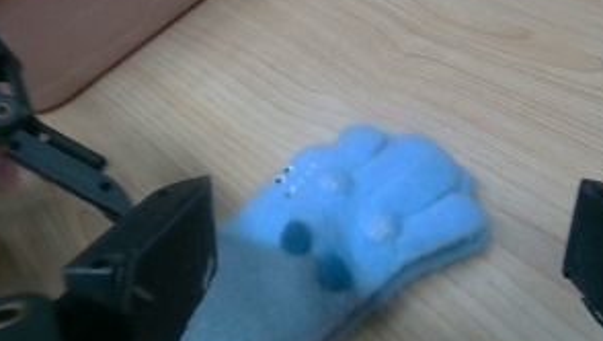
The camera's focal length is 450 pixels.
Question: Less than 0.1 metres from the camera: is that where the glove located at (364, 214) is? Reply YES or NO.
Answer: NO.

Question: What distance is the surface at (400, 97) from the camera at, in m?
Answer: About 0.227 metres from the camera.

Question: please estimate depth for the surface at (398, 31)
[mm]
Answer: That's 254 millimetres.

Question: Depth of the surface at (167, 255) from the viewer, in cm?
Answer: Around 7.7 centimetres.

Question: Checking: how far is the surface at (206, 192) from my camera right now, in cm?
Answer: It's roughly 9.4 centimetres from the lens.

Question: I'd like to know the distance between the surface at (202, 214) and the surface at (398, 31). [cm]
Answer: The distance is about 20.0 centimetres.

